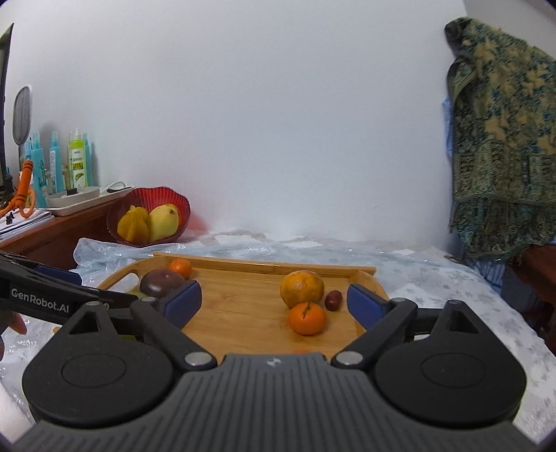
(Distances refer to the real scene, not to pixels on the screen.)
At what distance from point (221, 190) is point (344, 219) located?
0.342 metres

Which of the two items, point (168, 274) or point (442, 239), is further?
point (442, 239)

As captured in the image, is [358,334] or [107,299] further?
[358,334]

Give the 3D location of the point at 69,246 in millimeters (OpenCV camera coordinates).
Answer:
(-465, 55, 443)

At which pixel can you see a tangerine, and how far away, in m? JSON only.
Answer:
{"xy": [308, 318], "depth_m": 0.253}

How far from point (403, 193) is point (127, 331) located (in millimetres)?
686

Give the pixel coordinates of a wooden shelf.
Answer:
[52, 229]

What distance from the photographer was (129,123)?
0.682 m

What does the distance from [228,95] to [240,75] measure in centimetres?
6.4

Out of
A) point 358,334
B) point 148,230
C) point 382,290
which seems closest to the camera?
point 358,334

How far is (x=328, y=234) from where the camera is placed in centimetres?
68.8

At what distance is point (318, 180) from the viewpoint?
0.654 meters

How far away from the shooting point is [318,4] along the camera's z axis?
20.13 inches

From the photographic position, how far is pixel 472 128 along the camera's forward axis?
50.1 centimetres

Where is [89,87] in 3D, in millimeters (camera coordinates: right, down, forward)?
(-680, -491, 662)

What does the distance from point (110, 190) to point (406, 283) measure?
0.815 m

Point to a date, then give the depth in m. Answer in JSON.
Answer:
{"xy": [333, 299], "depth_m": 0.300}

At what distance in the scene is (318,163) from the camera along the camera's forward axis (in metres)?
0.642

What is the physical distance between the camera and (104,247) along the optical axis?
1.454ft

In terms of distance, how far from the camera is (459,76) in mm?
465
